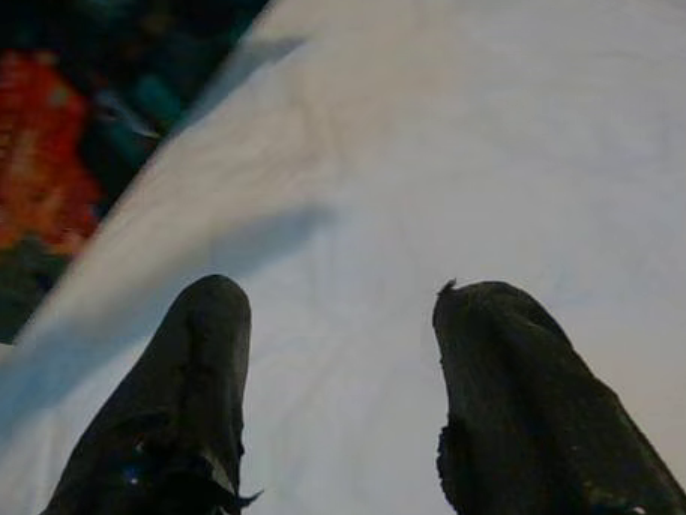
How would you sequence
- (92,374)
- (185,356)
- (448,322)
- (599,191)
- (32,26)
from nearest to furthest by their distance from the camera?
(185,356) < (448,322) < (32,26) < (92,374) < (599,191)

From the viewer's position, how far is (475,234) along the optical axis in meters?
0.324

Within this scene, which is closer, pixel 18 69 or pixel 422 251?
pixel 18 69

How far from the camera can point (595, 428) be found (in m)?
0.064

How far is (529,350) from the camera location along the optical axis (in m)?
0.075

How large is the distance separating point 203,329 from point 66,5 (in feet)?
0.645

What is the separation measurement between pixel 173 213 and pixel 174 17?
0.135m

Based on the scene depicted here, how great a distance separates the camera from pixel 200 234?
33.9cm

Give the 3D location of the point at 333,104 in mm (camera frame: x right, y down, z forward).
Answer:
(-7, -109, 432)

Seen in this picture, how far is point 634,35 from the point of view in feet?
1.485

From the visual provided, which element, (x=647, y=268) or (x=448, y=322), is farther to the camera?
(x=647, y=268)

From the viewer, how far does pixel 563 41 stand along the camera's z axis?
0.459 metres

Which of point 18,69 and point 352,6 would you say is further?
point 352,6

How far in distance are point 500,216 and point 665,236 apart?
7.9 centimetres

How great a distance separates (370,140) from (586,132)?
0.131m

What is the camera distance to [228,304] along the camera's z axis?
0.303 ft

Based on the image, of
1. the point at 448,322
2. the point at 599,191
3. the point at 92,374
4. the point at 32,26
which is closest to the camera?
the point at 448,322

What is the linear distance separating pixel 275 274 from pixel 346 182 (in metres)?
0.083

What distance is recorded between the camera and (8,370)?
0.283 metres

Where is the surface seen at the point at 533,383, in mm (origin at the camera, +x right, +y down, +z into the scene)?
(21, 14, 70)

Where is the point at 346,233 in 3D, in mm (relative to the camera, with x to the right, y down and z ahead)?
(1, -13, 332)

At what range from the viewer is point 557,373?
71mm

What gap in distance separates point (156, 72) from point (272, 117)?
179 mm
